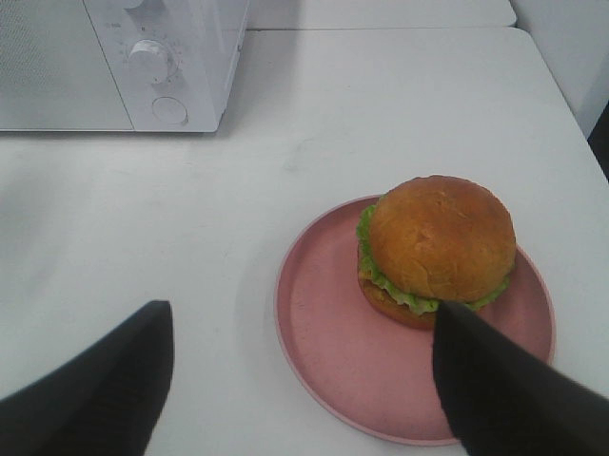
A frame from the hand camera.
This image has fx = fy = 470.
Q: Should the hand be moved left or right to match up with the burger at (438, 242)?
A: Right
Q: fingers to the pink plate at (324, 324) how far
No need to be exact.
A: Approximately 27 centimeters
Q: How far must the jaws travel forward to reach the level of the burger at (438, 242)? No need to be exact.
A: Approximately 17 centimeters
